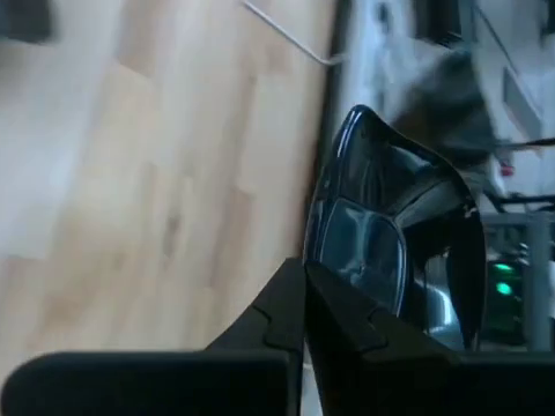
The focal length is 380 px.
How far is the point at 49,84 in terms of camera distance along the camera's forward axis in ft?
0.787

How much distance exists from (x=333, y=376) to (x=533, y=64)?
5790mm

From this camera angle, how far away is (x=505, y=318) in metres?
2.373

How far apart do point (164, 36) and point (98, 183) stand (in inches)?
5.22

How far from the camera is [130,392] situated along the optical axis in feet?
0.116

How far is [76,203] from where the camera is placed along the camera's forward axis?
9.77 inches

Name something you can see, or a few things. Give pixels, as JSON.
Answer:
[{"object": "small black plate", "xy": [394, 247]}]

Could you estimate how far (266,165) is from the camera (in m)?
0.371

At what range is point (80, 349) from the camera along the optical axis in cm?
24.5

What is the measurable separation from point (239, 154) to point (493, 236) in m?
3.062

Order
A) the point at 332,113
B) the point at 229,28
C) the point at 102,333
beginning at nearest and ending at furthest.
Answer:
the point at 102,333 < the point at 229,28 < the point at 332,113

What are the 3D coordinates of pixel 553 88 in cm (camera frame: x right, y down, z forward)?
(362.0, -157.3, 497.8)

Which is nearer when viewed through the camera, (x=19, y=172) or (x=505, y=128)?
(x=19, y=172)

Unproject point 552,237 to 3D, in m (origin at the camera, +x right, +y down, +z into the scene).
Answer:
(1.865, 0.201, 2.572)

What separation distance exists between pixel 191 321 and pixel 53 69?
209mm

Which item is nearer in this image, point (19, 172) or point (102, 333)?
point (19, 172)

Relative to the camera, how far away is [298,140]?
40.6 centimetres

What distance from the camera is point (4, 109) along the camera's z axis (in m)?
0.222
